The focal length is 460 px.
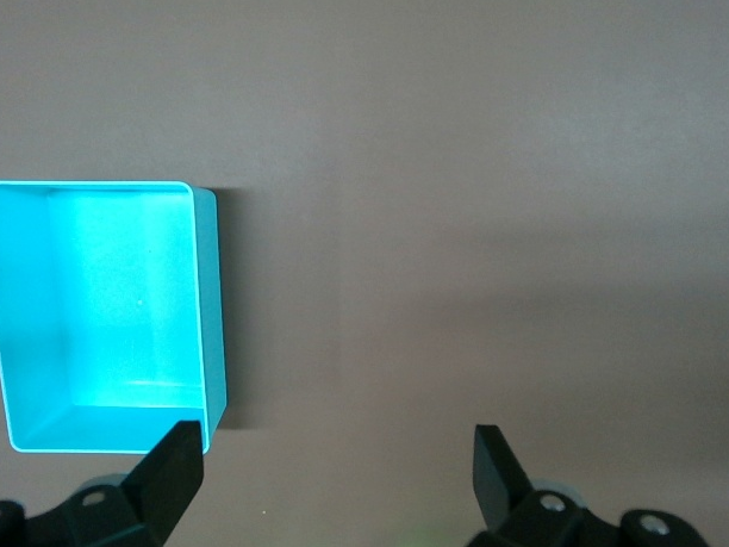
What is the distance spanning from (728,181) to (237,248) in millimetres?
630

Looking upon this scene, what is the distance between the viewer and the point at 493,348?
0.62 m

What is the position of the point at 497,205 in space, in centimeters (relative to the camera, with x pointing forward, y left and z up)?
(58.6, -16.9, 8.6)

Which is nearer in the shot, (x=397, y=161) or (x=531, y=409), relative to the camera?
(x=397, y=161)

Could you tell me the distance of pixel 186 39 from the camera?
557 millimetres

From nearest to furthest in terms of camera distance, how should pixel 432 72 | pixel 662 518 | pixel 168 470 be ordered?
pixel 662 518 < pixel 168 470 < pixel 432 72

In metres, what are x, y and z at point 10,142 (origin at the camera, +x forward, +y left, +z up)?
(0.584, 0.448, 0.166)

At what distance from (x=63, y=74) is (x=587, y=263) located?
0.70 metres

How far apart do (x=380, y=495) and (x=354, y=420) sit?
0.12 m

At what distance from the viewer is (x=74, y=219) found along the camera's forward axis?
1.982ft

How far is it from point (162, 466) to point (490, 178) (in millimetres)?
533

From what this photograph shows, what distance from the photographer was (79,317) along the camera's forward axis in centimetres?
63.0

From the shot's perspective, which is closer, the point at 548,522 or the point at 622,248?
the point at 548,522

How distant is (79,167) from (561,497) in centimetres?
66.0

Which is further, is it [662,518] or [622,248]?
[622,248]

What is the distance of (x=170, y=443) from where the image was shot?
5.17 inches

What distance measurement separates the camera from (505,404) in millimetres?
635

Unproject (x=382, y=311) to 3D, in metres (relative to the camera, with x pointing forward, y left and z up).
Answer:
(0.615, -0.025, -0.051)

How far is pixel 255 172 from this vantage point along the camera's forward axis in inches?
23.02

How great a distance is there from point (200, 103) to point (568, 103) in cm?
45.2

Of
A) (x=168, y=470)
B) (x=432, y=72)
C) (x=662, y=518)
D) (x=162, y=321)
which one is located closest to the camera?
(x=662, y=518)

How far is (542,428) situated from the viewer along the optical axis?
2.102 feet

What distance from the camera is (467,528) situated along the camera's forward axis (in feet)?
2.21
